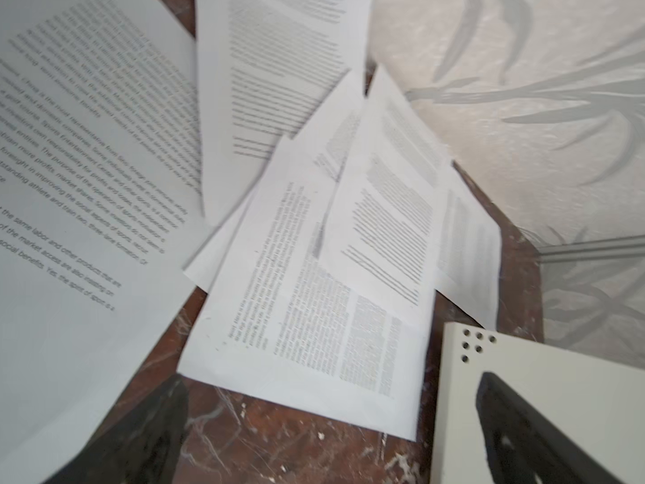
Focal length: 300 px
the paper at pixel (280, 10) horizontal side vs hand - Left
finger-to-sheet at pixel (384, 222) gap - 31 cm
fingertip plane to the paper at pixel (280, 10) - 34 cm
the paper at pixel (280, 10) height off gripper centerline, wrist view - 13 cm up
